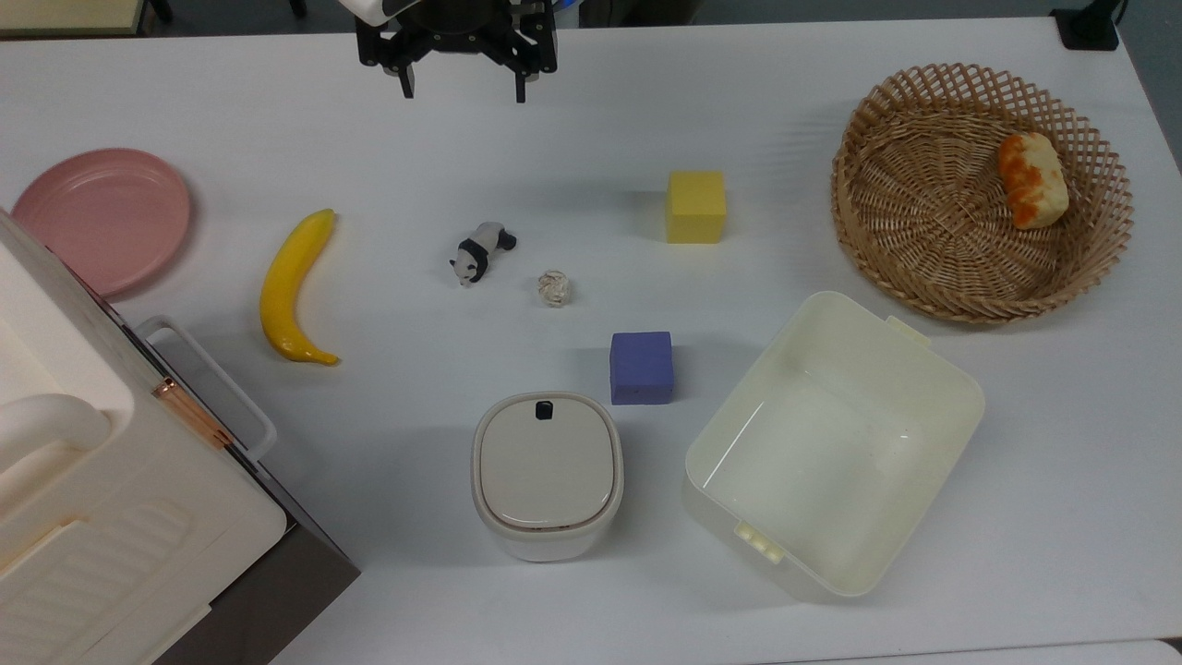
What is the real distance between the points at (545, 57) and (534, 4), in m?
0.043
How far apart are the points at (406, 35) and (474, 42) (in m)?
0.061
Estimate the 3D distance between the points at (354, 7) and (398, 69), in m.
0.161
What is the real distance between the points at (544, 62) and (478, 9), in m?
0.090
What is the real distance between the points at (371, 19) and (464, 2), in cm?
7.4
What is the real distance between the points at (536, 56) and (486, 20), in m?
0.067
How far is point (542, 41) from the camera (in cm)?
61.1
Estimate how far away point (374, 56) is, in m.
0.632
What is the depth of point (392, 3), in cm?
49.5
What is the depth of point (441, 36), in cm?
59.9
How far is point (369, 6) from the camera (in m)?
0.483
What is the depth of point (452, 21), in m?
0.556
